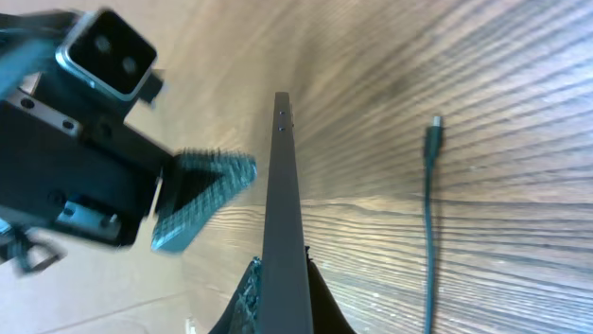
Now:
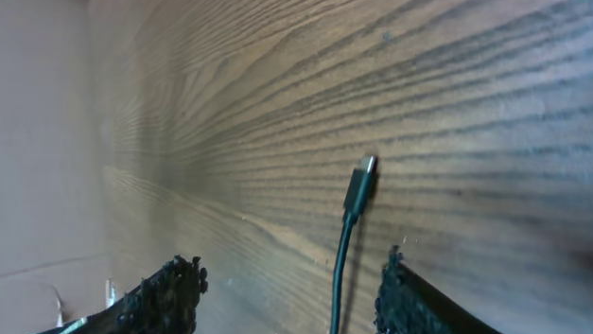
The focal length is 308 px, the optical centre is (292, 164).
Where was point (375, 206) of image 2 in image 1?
[446, 151]
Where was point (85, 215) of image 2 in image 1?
[165, 258]
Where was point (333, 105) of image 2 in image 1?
[399, 91]
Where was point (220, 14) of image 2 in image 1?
[294, 54]
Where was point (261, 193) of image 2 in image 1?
[347, 177]
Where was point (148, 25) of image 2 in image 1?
[225, 78]
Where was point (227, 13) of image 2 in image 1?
[300, 52]
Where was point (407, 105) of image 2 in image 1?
[456, 75]
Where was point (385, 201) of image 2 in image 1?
[452, 145]
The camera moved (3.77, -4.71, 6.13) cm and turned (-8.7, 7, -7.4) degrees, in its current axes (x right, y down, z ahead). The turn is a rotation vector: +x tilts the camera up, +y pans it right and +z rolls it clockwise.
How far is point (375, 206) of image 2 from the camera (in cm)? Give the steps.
Same point in image 1: (446, 151)
Lens distortion: small
With the camera's turn undone = (446, 151) rotated by (8.7, -7, 7.4) degrees = (406, 122)
Disparity in y = 122 - 206 = -84 px
Pixels from centre = 122 - 164 = -42 px
Depth = (focal length × move down - pixels from centre × move ahead) / disparity = (308 × (-4.71) - (-42) × 6.13) / (-84) = (-1450.68 - (-257.46)) / (-84) = -1193.22 / (-84) = 14.2 cm
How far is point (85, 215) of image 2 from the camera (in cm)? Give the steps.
Same point in image 1: (165, 258)
Lens distortion: small
With the camera's turn undone = (165, 258) rotated by (8.7, -7, 7.4) degrees = (115, 193)
Disparity in x = 115 - 85 = 30 px
Pixels from centre = 115 - 292 = -177 px
Depth = (focal length × move right - pixels from centre × move ahead) / disparity = (308 × 3.77 - (-177) × 6.13) / 30 = (1161.16 - (-1085.01)) / 30 = 2246.17 / 30 = 74.9 cm
